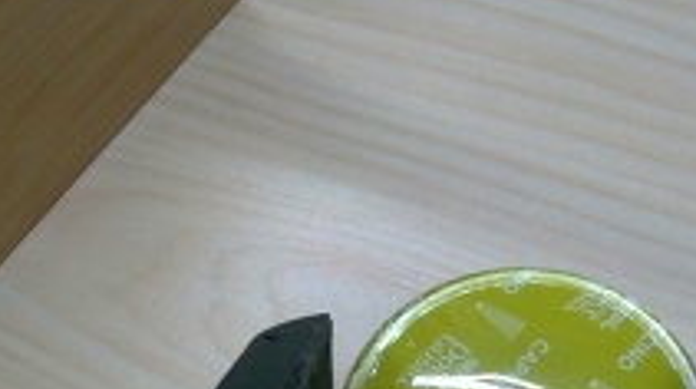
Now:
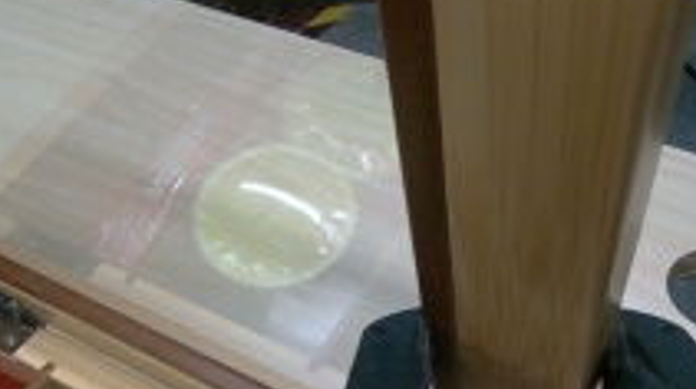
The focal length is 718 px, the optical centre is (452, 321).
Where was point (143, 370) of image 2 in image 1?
out of view
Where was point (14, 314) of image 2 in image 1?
out of view
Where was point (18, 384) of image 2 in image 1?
out of view
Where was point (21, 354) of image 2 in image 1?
out of view
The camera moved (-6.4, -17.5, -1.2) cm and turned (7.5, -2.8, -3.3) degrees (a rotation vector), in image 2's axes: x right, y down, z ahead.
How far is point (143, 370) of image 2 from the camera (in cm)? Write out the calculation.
In image 1: out of view, so can't triangulate
Depth ≈ 20.3 cm
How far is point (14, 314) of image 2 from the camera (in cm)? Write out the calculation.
In image 1: out of view, so can't triangulate
Depth ≈ 21.8 cm
